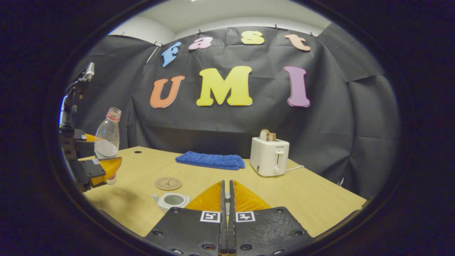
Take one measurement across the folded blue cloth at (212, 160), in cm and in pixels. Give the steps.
True size ≈ 38.0 cm
Endpoints: (175, 158), (244, 163)
Size in pixels = √((244 - 175)² + (163 - 158)²) = 69 px
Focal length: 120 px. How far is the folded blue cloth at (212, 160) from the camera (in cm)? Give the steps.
Distance = focal length × true size / size in pixels = 120 × 38.0 / 69 = 66.1 cm
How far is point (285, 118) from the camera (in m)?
0.622
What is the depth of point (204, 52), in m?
0.704
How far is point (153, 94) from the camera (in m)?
0.770
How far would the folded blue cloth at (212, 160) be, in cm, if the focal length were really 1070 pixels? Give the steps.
Distance = focal length × true size / size in pixels = 1070 × 38.0 / 69 = 589.3 cm
